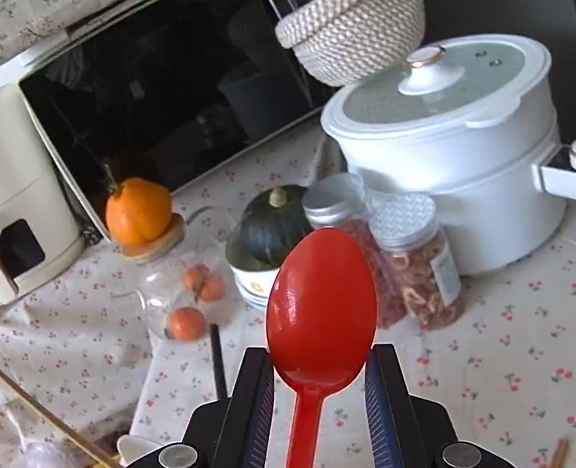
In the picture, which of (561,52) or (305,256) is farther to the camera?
(561,52)

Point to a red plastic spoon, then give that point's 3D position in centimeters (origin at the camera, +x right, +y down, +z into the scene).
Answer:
(322, 298), at (0.8, 1.5, 11.8)

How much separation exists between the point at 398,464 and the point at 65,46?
61.9 cm

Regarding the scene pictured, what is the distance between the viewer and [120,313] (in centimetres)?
73.9

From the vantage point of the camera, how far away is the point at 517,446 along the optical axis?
0.318 m

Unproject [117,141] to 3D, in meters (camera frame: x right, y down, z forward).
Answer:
(-0.225, -0.120, 0.621)

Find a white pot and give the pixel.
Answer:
[453,150]

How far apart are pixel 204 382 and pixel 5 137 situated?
1.493ft

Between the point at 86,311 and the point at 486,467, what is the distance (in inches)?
29.10

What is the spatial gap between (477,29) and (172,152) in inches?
19.82

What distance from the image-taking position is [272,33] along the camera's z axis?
646 millimetres

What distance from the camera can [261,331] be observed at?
0.554 meters

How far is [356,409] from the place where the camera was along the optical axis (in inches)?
16.39

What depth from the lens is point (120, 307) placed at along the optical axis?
739 millimetres

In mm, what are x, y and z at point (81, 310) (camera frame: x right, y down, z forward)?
(-319, 117, 718)

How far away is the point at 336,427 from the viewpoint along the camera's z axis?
40.9 centimetres

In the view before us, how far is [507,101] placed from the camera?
362 mm

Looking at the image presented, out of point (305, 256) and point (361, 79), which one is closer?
point (305, 256)

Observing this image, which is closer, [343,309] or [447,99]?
[343,309]
